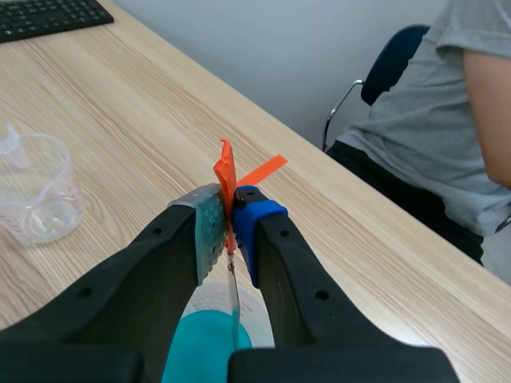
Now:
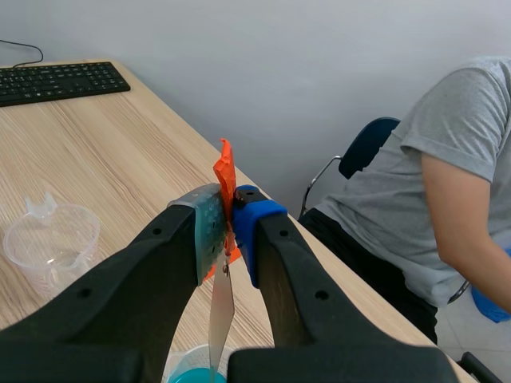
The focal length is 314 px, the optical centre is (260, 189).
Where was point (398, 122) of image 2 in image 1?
[428, 27]
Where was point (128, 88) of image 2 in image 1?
[112, 20]
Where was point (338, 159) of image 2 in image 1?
[360, 84]
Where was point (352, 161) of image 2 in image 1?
[376, 83]
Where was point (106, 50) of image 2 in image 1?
out of view
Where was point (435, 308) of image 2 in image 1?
[481, 237]
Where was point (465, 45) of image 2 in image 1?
out of view
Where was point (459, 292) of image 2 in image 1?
[508, 220]
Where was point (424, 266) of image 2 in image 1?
[468, 192]
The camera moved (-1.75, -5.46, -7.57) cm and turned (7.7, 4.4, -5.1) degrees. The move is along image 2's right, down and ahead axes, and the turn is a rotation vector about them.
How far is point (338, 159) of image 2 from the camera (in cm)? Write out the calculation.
Match in image 1: (360, 84)
Lens distortion: small
Corrected for the turn = (360, 84) rotated by (-7.7, -4.4, 5.1) degrees = (338, 138)
Shift in y = 138 − 159 = -21 px
Pixels from centre = 138 − 189 = -51 px
Depth = (focal length × move down − pixels from centre × move ahead) / shift = (314 × (-5.46) − (-51) × (-7.57)) / (-21) = (-1714.44 − 386.07) / (-21) = -2100.51 / (-21) = 100.0 cm
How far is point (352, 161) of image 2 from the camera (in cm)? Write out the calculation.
Match in image 1: (376, 83)
Lens distortion: small
Corrected for the turn = (376, 83) rotated by (-7.7, -4.4, 5.1) degrees = (353, 139)
Shift in y = 139 − 161 = -22 px
Pixels from centre = 139 − 189 = -50 px
Depth = (focal length × move down − pixels from centre × move ahead) / shift = (314 × (-5.46) − (-50) × (-7.57)) / (-22) = (-1714.44 − 378.5) / (-22) = -2092.94 / (-22) = 95.1 cm
